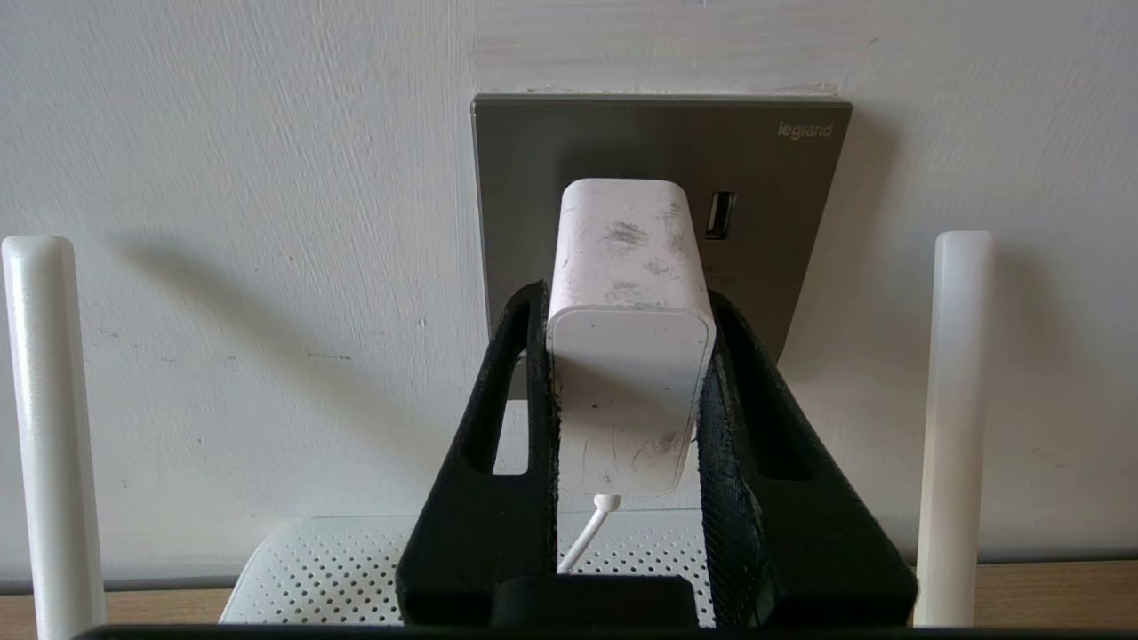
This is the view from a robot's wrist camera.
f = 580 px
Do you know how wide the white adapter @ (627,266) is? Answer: 29 millimeters
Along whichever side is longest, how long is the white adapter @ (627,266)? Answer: 71 millimeters
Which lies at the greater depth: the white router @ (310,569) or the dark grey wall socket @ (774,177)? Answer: the white router
